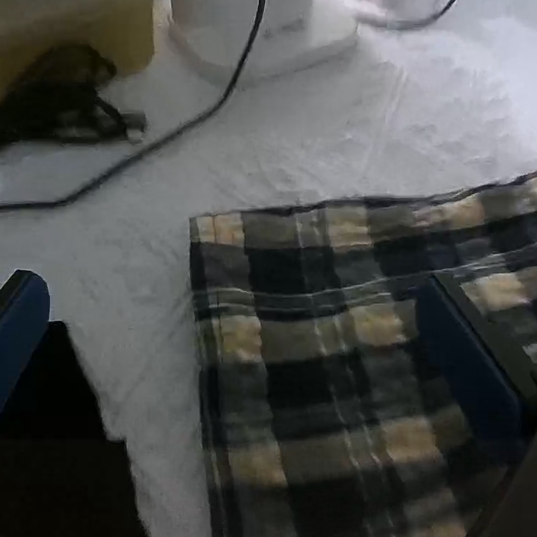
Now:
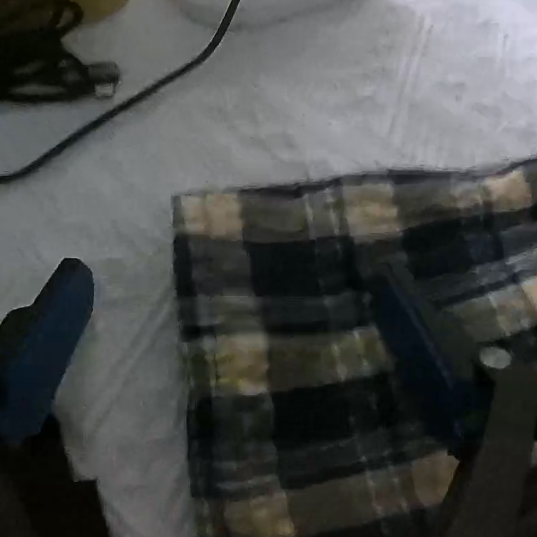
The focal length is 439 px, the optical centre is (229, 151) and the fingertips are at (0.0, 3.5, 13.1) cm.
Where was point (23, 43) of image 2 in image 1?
[65, 93]
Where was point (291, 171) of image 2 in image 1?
[286, 199]
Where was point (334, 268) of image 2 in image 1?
[317, 271]
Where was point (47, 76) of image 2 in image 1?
[85, 122]
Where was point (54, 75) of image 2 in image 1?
[91, 121]
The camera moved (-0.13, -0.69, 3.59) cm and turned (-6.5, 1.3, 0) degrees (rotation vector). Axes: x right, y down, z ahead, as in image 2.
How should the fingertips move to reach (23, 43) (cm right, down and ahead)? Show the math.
Same point in image 1: (65, 93)
Lens distortion: too large to triangulate
Depth ≈ 16.0 cm
Right of the camera ≈ -8.4 cm
Down from the camera ≈ -4.4 cm
Offset = (right, down, depth) − fingertips = (-8.4, -4.4, 16.0) − (0.0, 3.5, 13.1) = (-8.4, -7.9, 2.9) cm
Between the fingers? no
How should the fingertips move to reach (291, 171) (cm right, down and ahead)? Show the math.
Same point in image 1: (286, 199)
Lens distortion: small
Corrected for the turn = (286, 199) rotated by (6.5, -1.3, 0) degrees = (276, 149)
Shift in y = 149 − 171 = -22 px
Pixels from centre = 149 − 151 = -2 px
Depth = (focal length × move down − pixels from centre × move ahead) ÷ shift = (439 × (-0.69) − (-2) × 3.59) ÷ (-22) = (-302.91 − (-7.18)) ÷ (-22) = -295.73 ÷ (-22) = 13.4 cm
Right of the camera = (x − centre x) × depth ÷ focal length = (291 − 229) × 13.4 ÷ 439 = 1.9 cm
Down from the camera = (y − centre y) × depth ÷ focal length = (171 − 151) × 13.4 ÷ 439 = 0.6 cm
Offset = (right, down, depth) − fingertips = (1.9, 0.6, 13.4) − (0.0, 3.5, 13.1) = (1.9, -2.9, 0.3) cm
Between the fingers? no
